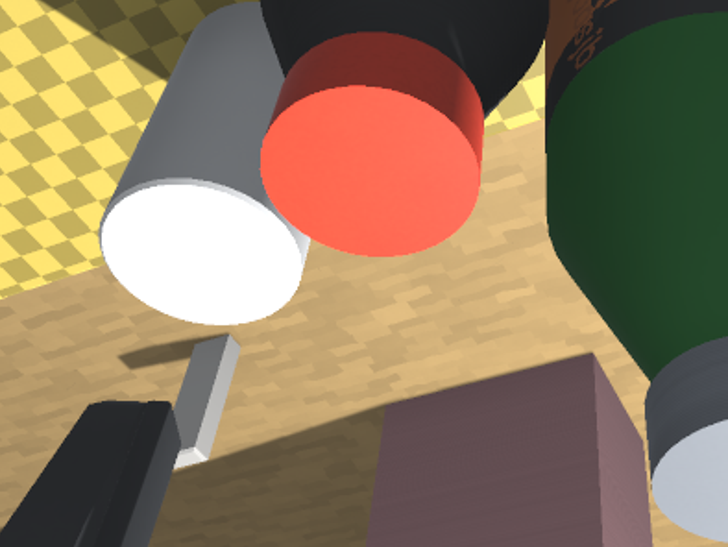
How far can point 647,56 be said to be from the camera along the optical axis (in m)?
0.159

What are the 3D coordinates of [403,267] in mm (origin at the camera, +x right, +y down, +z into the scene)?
(55, -9, 1412)

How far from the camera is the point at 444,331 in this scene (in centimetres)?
149.6

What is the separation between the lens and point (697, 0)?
0.539 feet

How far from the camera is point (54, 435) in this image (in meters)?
1.799

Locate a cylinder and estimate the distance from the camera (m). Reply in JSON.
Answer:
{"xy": [207, 185], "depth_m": 0.236}

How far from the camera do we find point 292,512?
1.887 metres

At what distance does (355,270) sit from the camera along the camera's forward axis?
56.28 inches

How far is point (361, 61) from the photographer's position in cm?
13.2

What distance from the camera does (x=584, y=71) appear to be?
0.561 feet
